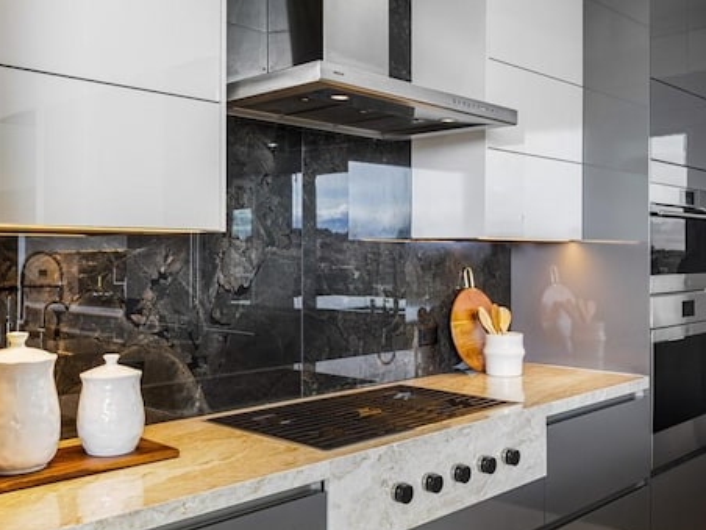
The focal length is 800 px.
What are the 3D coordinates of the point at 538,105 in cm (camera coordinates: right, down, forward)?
(67, -58, 290)

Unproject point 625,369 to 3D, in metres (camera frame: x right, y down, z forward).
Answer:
(1.04, 0.40, 3.07)

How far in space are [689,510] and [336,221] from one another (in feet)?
6.36

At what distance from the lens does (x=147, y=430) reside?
2.07 meters

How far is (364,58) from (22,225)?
3.97 feet

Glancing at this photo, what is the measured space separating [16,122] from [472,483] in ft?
4.76

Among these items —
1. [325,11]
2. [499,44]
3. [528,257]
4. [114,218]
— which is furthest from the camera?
[528,257]

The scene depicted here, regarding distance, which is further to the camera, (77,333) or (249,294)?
(249,294)

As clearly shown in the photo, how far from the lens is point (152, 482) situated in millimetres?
1603

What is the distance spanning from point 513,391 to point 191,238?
3.92 ft

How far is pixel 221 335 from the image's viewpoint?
230 centimetres

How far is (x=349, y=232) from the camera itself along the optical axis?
2675 millimetres

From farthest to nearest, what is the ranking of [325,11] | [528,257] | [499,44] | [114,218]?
[528,257] > [499,44] > [325,11] > [114,218]

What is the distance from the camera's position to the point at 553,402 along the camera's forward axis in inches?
98.8

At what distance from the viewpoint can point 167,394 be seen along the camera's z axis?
85.3 inches

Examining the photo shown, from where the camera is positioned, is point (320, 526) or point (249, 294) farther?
point (249, 294)

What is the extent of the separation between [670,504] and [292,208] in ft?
6.36

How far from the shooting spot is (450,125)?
261 cm

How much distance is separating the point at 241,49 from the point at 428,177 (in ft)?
2.92

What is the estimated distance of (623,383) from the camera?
9.45 feet

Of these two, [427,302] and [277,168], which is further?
[427,302]

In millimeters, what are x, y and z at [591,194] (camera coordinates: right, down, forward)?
(935, -276, 3142)

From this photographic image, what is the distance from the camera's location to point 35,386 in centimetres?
164
